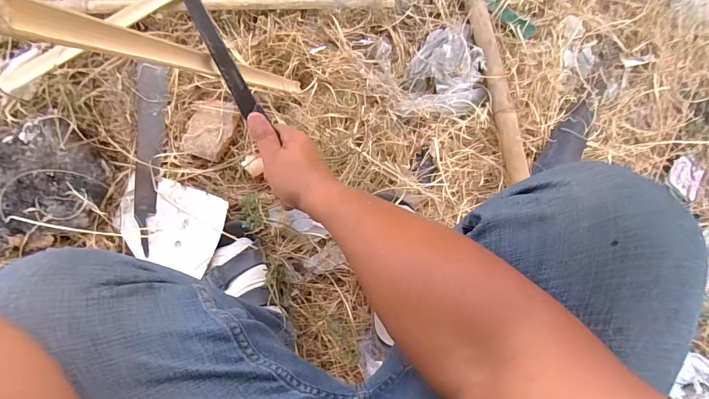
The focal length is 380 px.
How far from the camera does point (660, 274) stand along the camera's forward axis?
25.6cm

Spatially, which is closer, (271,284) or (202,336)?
(202,336)

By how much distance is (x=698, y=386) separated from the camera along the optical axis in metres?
0.709

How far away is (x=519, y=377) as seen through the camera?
209 mm

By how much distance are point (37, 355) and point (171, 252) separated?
44.9 centimetres

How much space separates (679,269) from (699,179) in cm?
64.6

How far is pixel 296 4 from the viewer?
64.8cm

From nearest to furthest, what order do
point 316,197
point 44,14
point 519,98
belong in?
1. point 44,14
2. point 316,197
3. point 519,98

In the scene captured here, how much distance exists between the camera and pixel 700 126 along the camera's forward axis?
70.6 cm

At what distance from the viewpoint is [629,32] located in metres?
0.698

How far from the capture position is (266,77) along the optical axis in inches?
25.32

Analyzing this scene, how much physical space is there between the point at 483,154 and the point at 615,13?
37.3 centimetres

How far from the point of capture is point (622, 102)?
0.686m

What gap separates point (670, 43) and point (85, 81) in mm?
1014

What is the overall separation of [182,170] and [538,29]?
679 mm

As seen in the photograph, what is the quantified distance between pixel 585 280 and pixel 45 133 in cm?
68.7

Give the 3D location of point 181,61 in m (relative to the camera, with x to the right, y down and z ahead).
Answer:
(-0.181, -0.145, 0.397)

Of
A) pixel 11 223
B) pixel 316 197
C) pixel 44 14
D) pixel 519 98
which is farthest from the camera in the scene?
pixel 519 98

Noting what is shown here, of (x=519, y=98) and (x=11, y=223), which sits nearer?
(x=11, y=223)

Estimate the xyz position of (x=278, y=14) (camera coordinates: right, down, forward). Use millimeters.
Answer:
(-132, -319, 652)

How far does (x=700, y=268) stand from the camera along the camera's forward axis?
0.264 metres

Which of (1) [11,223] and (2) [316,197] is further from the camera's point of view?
(1) [11,223]

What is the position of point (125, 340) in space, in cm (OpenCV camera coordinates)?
(-14.5, 8.9, 24.0)
